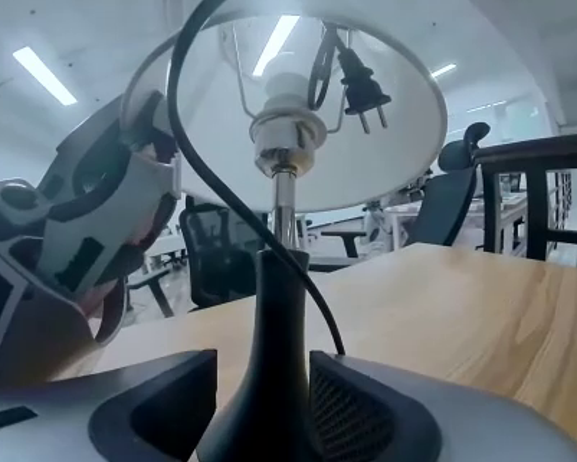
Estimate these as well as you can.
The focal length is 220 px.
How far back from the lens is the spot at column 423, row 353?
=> 21 centimeters
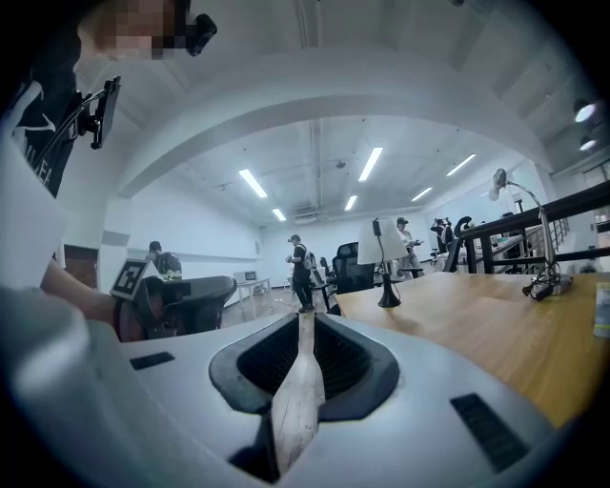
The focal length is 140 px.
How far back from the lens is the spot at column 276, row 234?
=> 614 centimeters
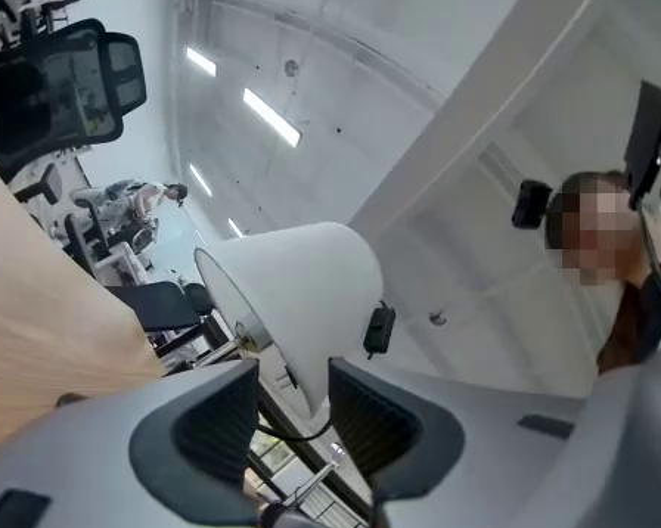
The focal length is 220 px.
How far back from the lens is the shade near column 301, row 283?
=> 18 centimeters
